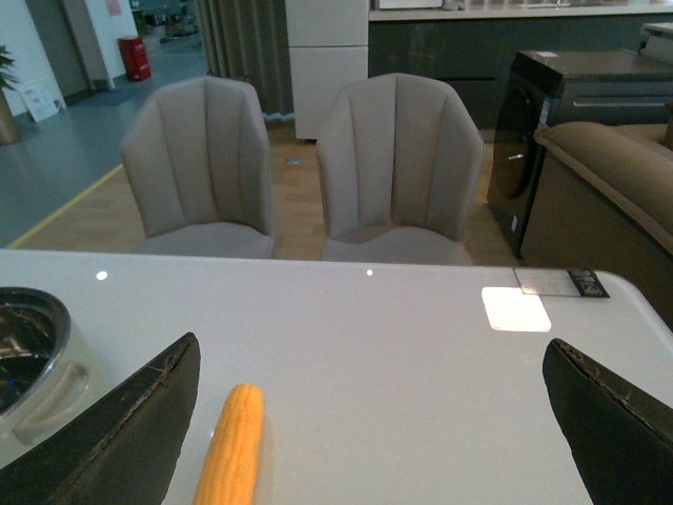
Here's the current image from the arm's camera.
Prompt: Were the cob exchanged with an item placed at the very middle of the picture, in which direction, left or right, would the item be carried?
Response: left

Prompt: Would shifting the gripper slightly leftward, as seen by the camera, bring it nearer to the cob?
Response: yes

